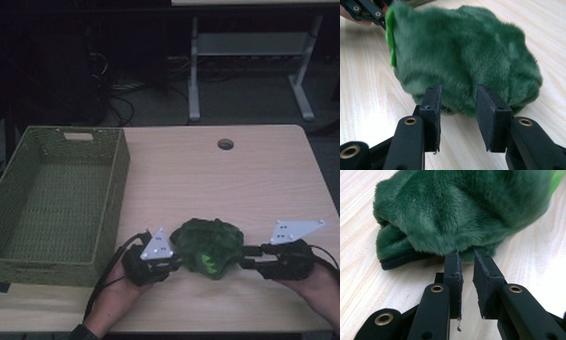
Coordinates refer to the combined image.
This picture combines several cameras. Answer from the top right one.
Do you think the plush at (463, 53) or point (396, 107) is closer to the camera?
the plush at (463, 53)
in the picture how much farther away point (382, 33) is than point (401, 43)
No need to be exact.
14 cm
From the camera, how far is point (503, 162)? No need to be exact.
14 cm
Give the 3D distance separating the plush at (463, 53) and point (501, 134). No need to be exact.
8 cm
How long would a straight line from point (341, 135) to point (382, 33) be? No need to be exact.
19 cm
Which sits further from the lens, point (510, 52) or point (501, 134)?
point (510, 52)
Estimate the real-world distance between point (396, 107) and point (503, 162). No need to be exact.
13 cm
